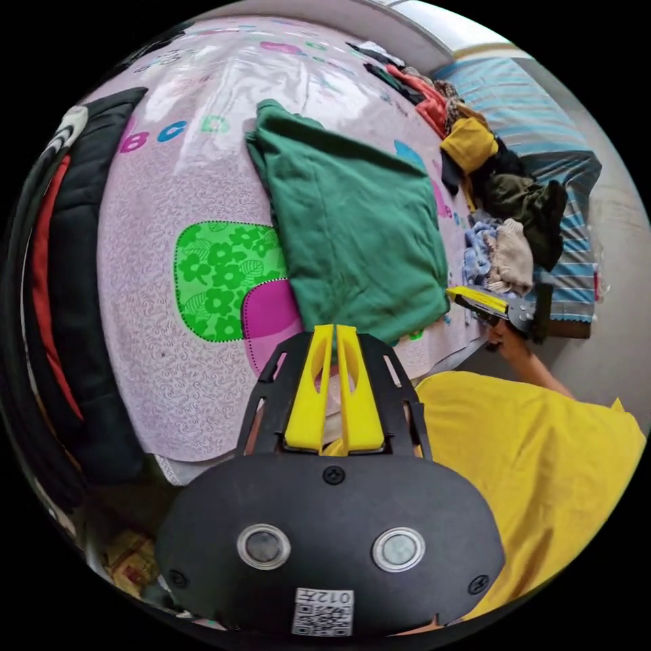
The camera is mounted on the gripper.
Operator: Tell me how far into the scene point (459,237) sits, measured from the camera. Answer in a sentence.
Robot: Point (459,237) is at a depth of 42.8 cm.
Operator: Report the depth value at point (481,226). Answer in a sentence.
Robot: Along the camera's viewing axis, point (481,226) is 42.6 cm out.
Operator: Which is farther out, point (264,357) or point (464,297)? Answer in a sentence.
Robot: Of point (264,357) and point (464,297), the one with the larger depth is point (464,297).
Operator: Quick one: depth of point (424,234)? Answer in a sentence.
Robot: Measured from the camera, point (424,234) is 27.6 cm away.
